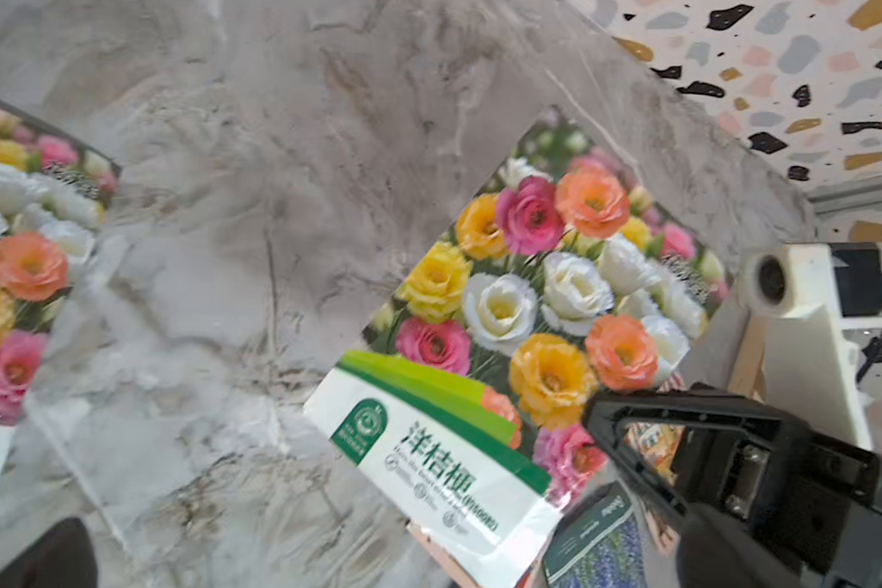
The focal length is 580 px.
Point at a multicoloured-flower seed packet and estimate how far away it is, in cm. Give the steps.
Position in the image: (564, 294)
Endpoints: (399, 505), (651, 195)
Apparent size = √((651 - 399)² + (505 - 195)²) = 400 px
Real size ≈ 17.0 cm
Depth = focal length · real size / apparent size = 580 · 17.0 / 400 = 24.6 cm
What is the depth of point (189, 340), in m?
0.319
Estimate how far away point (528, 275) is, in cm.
25.8
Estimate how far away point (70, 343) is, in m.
0.286
